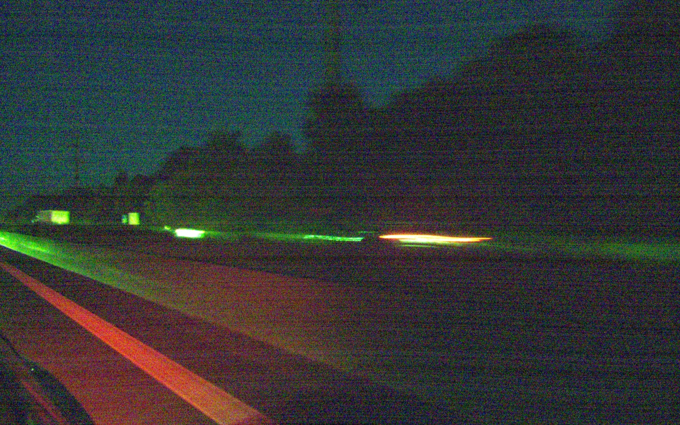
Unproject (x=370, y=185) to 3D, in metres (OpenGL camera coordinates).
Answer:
(3.51, 2.41, -34.20)

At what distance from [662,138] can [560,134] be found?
206 inches

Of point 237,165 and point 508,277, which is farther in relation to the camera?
point 237,165

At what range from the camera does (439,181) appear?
29.4 meters

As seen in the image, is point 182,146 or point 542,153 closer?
point 542,153

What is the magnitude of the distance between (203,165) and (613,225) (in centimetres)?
5220

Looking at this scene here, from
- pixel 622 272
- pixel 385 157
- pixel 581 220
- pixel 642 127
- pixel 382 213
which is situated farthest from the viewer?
pixel 385 157

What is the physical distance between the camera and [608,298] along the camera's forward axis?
234 cm

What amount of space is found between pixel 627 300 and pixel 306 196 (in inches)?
1551

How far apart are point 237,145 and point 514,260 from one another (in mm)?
60990

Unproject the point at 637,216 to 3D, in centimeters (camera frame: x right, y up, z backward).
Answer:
(1588, -29, -1855)

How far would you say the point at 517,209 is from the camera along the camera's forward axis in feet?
73.9

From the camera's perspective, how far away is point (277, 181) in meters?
45.0

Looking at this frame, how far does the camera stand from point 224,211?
51357 millimetres

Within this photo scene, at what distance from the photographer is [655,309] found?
7.13 feet

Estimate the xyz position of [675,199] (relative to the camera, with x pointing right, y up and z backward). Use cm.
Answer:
(1635, 54, -1694)

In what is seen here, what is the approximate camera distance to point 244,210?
155 feet

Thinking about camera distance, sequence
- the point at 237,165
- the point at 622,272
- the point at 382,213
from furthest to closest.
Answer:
the point at 237,165, the point at 382,213, the point at 622,272

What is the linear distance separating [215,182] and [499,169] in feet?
129

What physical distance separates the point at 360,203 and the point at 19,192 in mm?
49074

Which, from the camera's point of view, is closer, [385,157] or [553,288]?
[553,288]

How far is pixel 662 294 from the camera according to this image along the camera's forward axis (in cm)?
224

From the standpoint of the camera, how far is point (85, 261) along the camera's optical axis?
9534 millimetres
